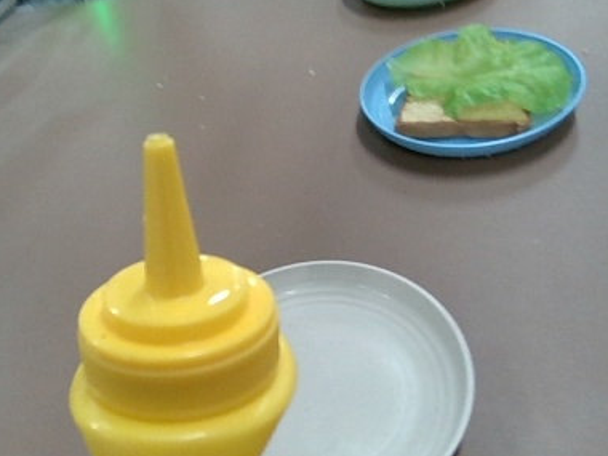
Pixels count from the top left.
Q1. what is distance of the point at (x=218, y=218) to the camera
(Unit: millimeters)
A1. about 562 mm

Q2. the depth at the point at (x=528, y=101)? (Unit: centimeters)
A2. about 56.5 cm

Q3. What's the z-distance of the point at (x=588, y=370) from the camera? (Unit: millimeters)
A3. about 398 mm

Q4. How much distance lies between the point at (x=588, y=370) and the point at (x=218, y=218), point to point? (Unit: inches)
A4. about 12.5 in

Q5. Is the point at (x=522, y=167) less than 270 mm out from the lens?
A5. no

